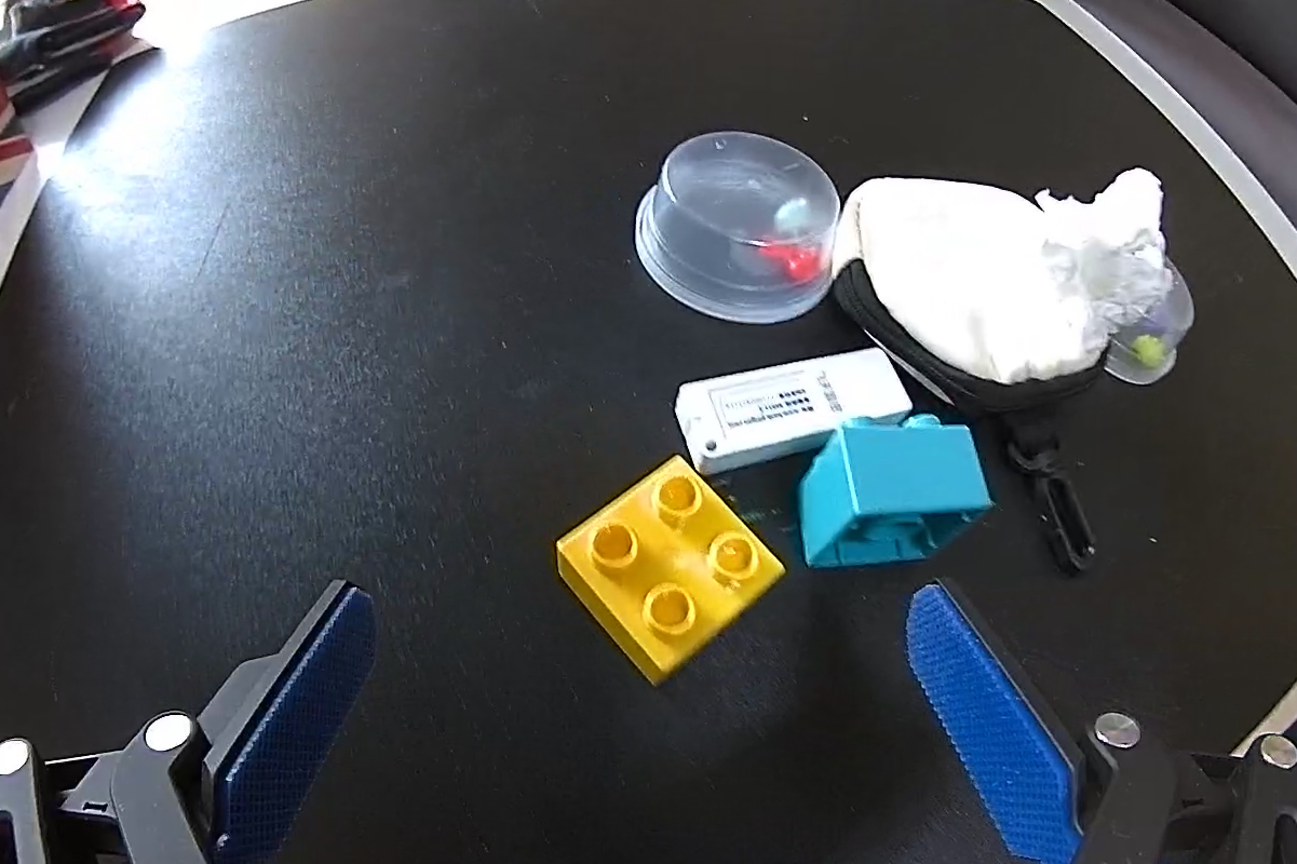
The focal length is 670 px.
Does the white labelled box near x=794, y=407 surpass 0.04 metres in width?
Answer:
No.
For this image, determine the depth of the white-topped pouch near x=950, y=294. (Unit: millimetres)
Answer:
164 millimetres.
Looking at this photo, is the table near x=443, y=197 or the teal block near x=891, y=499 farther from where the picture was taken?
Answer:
The table is further away.
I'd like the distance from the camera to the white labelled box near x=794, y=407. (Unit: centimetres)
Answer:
15.2 centimetres from the camera.
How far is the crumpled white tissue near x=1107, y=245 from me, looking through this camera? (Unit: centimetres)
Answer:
The depth is 13.8 centimetres.
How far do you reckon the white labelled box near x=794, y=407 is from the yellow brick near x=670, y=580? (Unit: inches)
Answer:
Straight line: 2.2 inches.
